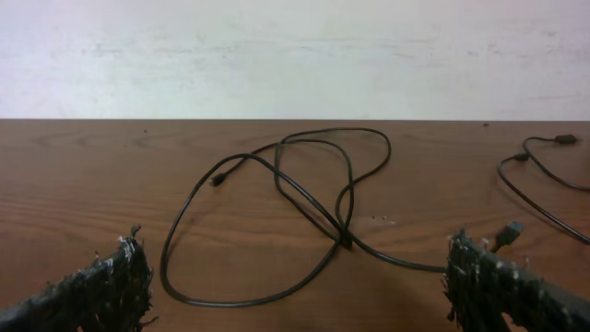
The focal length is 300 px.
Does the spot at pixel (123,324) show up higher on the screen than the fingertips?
no
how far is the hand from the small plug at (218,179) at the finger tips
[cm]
34.4 centimeters
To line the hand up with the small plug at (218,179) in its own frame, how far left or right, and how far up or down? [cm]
left 10.7 centimeters; down 12.3 centimeters
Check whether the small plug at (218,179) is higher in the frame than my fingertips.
yes
